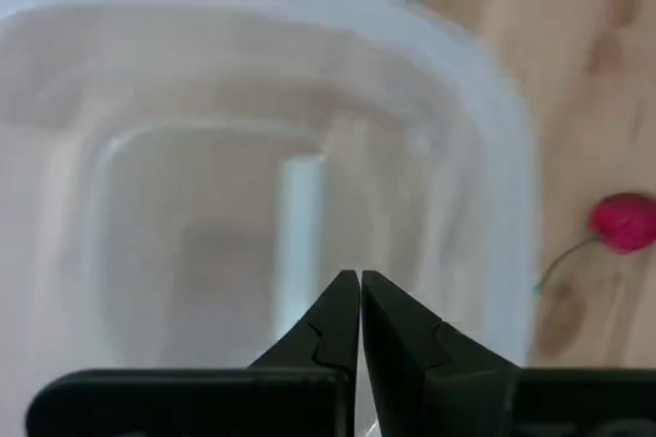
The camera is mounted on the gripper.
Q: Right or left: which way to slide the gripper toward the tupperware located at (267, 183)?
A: left
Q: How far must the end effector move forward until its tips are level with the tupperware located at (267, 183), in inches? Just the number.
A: 1.8
